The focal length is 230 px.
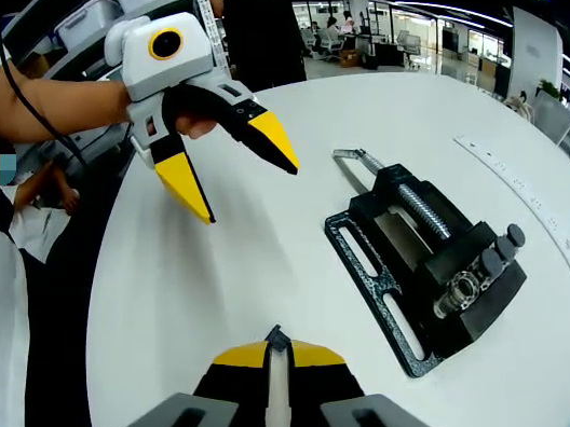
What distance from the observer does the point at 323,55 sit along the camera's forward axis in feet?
13.027

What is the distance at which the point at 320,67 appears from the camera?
3.673 meters

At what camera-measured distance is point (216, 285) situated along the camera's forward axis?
0.181 m

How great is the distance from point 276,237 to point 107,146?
1148mm

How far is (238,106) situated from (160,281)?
17.3cm

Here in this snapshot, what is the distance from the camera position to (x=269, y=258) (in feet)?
0.631

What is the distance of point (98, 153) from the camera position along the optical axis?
85.8cm

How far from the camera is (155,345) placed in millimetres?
145

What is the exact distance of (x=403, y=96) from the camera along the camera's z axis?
43.5cm

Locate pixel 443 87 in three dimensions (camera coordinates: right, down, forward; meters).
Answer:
(0.500, -0.413, 0.511)

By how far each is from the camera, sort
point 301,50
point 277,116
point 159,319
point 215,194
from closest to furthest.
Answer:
point 159,319 → point 215,194 → point 277,116 → point 301,50

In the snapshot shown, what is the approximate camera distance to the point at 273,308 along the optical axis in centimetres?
16.0

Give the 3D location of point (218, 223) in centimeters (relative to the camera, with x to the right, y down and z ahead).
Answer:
(-7.0, 1.0, 23.2)

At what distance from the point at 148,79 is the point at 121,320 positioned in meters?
0.218

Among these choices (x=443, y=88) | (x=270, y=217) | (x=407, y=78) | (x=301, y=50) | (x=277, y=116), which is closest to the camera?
(x=270, y=217)

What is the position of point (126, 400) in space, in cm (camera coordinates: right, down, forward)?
(-13.5, 15.6, 10.6)

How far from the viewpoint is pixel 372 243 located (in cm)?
17.5

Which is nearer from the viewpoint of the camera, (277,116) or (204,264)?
(204,264)

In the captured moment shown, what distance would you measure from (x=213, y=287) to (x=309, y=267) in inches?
3.27

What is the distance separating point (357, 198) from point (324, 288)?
8.3 centimetres

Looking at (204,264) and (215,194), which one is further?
(215,194)

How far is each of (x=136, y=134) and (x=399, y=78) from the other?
2.437ft

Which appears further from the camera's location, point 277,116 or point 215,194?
point 277,116
